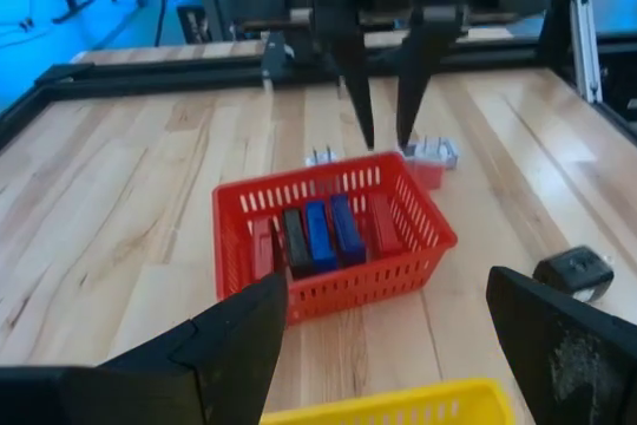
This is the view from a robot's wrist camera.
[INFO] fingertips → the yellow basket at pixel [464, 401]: 11.0 cm
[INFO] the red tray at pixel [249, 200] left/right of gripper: Left
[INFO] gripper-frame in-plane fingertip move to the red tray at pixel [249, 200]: Left: 9.6 cm; down: 3.6 cm
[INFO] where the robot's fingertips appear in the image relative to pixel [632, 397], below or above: Above
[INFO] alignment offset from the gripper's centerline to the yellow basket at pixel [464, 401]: Right: 4.1 cm; down: 9.1 cm
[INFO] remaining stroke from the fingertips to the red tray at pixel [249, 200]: 19.1 cm
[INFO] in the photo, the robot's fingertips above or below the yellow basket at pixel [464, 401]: Above
